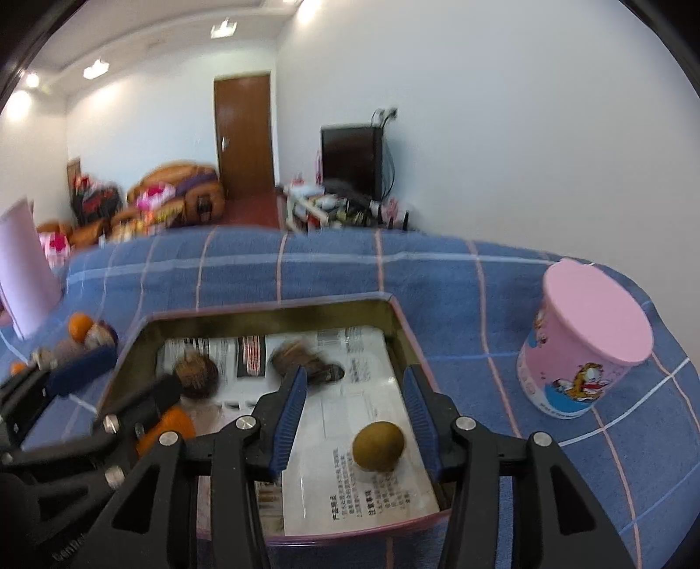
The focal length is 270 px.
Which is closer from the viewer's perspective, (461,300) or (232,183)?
(461,300)

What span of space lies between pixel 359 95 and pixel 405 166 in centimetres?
73.5

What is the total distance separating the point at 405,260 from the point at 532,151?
2.853 feet

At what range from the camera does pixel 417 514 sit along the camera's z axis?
105mm

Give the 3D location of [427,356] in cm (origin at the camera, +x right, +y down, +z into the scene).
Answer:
(6.0, 4.4, 20.8)

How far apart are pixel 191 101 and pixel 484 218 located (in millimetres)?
4233

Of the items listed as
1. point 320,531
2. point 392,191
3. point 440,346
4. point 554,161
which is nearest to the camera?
point 320,531

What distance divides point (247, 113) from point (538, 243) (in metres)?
4.206

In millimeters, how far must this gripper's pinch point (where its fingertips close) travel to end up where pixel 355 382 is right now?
59

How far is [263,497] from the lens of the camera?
11.3 centimetres

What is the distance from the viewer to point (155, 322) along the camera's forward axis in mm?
173

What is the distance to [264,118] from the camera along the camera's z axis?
3.295 metres

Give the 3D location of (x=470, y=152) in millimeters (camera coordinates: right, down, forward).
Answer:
(491, -621, 915)

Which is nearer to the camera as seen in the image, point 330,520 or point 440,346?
point 330,520

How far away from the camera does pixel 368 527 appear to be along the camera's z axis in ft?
0.332

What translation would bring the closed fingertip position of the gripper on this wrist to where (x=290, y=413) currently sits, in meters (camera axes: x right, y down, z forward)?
(-0.023, 0.003, -0.041)

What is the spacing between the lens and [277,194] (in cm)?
383.0

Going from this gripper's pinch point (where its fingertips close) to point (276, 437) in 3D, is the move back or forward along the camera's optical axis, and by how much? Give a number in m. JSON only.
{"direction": "back", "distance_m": 0.056}

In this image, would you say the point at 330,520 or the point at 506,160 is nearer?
the point at 330,520

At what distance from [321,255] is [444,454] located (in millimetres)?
200

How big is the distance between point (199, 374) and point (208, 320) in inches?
1.79

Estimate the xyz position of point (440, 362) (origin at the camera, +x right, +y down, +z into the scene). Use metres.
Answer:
(0.070, 0.048, 0.202)

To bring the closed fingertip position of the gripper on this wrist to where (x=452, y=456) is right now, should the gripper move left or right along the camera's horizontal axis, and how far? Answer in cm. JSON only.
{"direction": "right", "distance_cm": 2.6}

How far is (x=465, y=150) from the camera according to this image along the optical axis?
935 millimetres

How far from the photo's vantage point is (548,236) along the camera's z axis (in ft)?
2.387

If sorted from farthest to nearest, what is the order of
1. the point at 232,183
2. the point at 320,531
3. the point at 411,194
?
the point at 232,183
the point at 411,194
the point at 320,531

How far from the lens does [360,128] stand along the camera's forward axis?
1.305 meters
